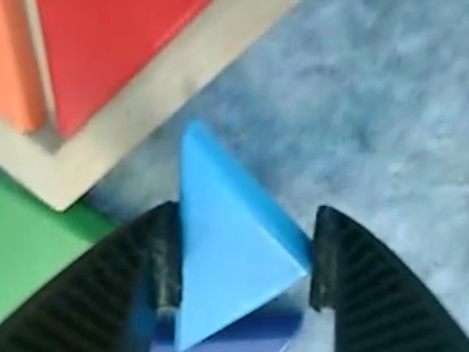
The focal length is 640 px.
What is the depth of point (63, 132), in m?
0.115
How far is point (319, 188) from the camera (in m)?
0.127
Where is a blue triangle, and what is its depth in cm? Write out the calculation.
Pixel: (245, 248)
Endpoints: (183, 236), (307, 240)
Size in the image = sqrt((307 - 183)^2 + (240 - 236)^2) = 124 px
Physical size: about 2.2 cm
Depth = focal length * physical size / size in the image = 640 * 2.2 / 124 = 11.4 cm
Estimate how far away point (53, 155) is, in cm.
12.0
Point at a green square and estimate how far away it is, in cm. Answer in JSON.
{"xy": [13, 242], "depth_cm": 13.0}
